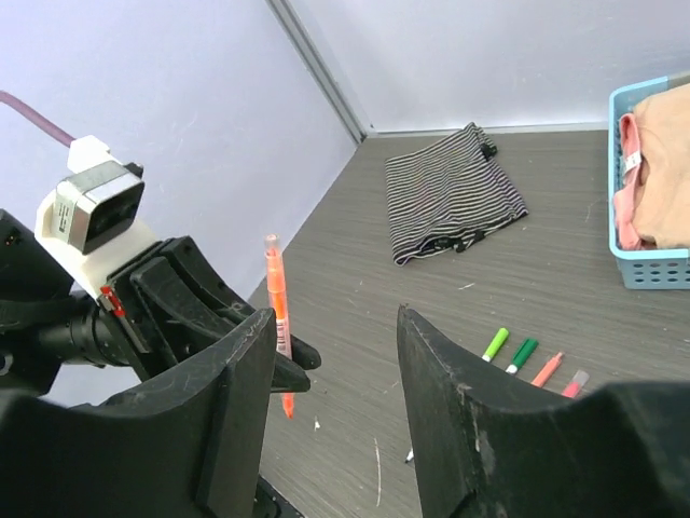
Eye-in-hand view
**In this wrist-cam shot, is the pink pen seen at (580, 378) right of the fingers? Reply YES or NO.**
YES

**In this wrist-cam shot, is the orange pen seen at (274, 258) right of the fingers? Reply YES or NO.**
NO

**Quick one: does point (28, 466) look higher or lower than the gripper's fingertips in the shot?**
lower

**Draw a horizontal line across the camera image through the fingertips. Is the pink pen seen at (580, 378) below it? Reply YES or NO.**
YES

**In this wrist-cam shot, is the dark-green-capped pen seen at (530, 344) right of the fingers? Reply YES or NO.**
YES

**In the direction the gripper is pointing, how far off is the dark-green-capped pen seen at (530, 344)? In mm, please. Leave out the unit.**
167

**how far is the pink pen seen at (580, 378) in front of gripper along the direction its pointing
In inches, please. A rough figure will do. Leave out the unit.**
5

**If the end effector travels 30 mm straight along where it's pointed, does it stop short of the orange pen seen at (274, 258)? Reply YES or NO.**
YES

